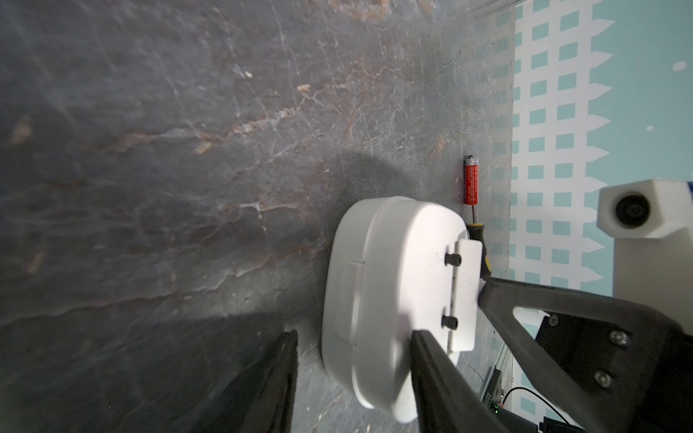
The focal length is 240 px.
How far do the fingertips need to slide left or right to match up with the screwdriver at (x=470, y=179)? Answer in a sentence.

Laterally, the screwdriver at (x=470, y=179) lies away from the gripper tips by 13.3 centimeters to the right.

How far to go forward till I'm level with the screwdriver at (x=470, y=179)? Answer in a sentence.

The screwdriver at (x=470, y=179) lies ahead of the gripper tips, along the gripper axis, by 18.9 centimeters.

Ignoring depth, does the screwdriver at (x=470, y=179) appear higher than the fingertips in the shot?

Yes.

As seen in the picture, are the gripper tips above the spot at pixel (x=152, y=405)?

Yes.

